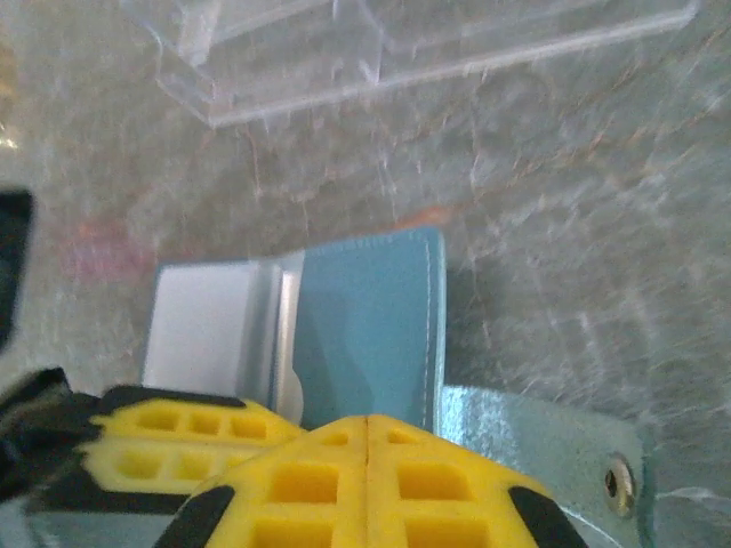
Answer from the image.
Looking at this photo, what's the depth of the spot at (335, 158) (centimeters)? 17.6 centimeters
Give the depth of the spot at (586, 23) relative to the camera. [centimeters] 13.3 centimeters
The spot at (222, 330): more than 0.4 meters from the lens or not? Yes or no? no
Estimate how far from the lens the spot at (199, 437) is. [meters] 0.115 meters
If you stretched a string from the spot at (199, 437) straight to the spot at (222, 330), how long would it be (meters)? 0.056 meters
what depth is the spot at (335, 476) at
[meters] 0.069 meters
